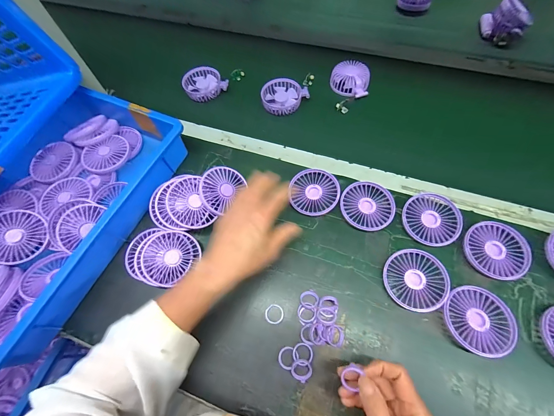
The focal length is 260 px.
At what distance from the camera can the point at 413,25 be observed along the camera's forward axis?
70.7 centimetres

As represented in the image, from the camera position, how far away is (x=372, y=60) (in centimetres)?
69.2

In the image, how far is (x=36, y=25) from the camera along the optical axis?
1.347ft

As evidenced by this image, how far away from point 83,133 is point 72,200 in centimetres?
14.6

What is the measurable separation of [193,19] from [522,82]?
2.863 feet

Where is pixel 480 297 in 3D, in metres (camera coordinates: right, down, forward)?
(0.292, 0.128, 0.366)

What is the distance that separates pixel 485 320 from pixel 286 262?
0.29 metres

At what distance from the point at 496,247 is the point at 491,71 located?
1.502ft

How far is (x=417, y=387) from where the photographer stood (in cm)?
33.5

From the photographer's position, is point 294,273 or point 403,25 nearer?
point 294,273

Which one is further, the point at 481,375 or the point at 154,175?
the point at 154,175

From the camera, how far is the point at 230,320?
0.38 meters

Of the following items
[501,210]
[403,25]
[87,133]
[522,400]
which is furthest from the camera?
[403,25]

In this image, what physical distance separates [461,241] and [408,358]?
19.6 centimetres

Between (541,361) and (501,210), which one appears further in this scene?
(501,210)

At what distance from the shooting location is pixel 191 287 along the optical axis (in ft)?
0.97

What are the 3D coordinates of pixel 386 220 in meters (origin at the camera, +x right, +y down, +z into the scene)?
(0.179, 0.021, 0.419)

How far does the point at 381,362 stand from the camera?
291mm

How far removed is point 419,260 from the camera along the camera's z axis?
390 millimetres

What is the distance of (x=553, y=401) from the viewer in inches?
12.58

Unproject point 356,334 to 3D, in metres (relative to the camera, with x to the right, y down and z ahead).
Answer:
(0.113, 0.180, 0.364)

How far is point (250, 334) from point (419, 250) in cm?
28.5

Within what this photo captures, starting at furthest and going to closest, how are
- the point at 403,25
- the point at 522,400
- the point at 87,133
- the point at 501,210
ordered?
the point at 403,25
the point at 87,133
the point at 501,210
the point at 522,400
